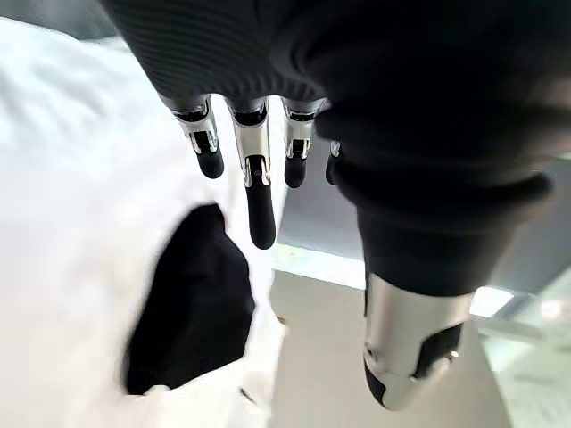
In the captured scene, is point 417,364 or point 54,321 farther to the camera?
point 54,321

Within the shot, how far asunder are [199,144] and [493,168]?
139mm

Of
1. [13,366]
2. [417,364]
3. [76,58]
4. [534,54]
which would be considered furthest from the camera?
[76,58]

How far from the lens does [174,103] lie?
116 millimetres

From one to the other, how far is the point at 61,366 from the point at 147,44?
167 millimetres

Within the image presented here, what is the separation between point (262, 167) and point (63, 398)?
0.165 meters

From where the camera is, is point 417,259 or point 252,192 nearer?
point 417,259

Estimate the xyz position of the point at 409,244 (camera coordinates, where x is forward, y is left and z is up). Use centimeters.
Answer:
(6.3, -2.6, -0.3)

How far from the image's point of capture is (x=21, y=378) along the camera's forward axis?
133 mm

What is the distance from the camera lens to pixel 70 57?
227mm

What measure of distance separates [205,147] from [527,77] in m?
0.143

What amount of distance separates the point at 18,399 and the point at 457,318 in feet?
0.635

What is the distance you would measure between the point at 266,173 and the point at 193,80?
71mm

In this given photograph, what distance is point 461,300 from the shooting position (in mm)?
73

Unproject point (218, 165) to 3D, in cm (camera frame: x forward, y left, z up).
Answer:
(17.6, 4.6, 4.1)

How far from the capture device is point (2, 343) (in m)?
0.127

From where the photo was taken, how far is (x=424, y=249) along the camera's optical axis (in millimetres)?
62

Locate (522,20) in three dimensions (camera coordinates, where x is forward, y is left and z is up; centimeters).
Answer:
(4.5, -3.8, 3.5)

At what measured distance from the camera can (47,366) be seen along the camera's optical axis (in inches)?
5.66

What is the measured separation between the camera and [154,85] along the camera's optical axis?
0.095 meters

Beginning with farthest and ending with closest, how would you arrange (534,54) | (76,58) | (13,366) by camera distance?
1. (76,58)
2. (13,366)
3. (534,54)

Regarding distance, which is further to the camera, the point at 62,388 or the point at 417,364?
the point at 62,388

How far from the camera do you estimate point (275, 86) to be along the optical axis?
0.267 ft
